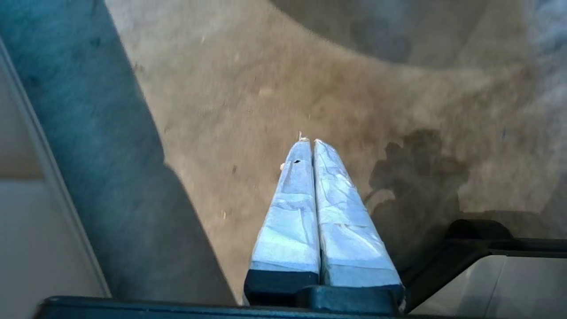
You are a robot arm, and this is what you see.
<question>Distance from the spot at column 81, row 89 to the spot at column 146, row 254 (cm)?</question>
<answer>38</answer>
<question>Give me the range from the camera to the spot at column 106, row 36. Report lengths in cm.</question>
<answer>62</answer>
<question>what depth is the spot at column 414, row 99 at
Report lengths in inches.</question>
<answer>23</answer>
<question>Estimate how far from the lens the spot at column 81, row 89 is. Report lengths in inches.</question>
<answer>24</answer>
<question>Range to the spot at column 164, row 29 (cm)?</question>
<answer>61</answer>
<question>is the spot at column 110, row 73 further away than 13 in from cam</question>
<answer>yes</answer>
